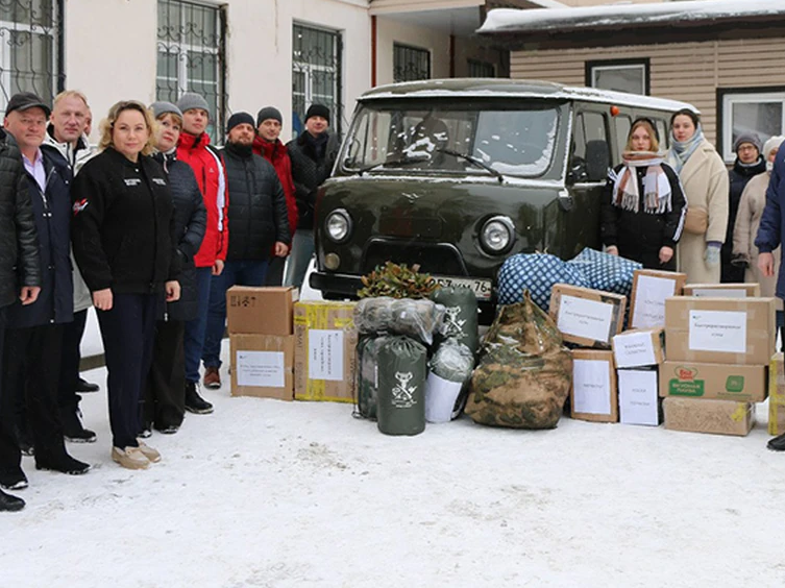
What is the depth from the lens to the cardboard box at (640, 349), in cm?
571.5
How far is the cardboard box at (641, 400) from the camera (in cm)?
573.0
